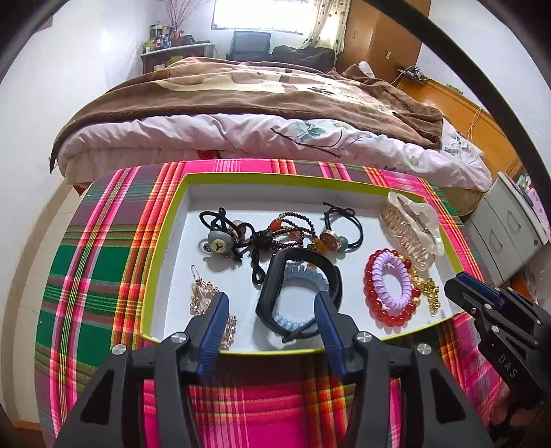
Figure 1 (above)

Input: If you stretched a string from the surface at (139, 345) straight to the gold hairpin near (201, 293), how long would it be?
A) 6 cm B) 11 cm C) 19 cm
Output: A)
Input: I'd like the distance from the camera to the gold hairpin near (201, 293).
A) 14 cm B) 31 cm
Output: A)
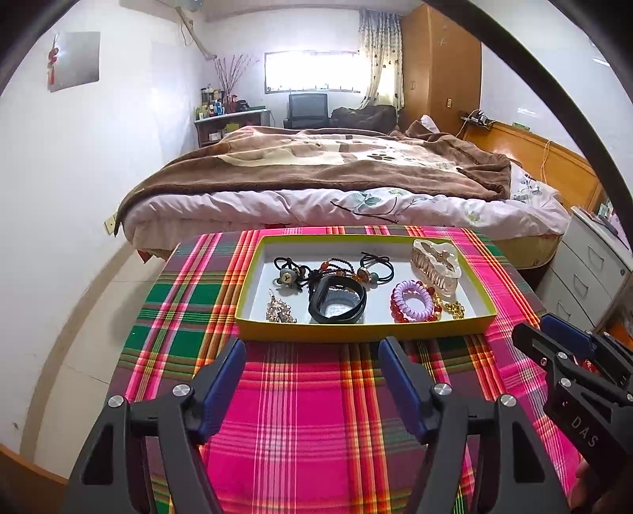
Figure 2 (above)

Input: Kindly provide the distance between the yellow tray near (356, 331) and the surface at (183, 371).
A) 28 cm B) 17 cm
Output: B)
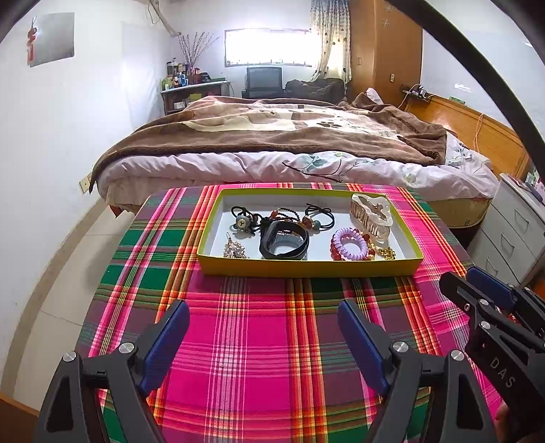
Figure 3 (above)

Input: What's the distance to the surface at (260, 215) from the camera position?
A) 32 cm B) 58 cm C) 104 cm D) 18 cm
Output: A)
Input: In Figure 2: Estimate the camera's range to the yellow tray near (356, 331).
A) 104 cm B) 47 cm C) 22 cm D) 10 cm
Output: C)
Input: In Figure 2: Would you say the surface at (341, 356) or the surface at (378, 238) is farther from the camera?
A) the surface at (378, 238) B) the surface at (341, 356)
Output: A)
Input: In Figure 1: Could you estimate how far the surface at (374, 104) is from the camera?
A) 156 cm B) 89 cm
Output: B)
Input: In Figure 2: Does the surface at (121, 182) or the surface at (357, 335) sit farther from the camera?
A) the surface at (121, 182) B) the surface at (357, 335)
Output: A)
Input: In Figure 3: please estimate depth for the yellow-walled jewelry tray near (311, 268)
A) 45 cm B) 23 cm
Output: B)
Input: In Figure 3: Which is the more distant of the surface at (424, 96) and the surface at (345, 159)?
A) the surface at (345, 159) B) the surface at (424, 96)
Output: B)
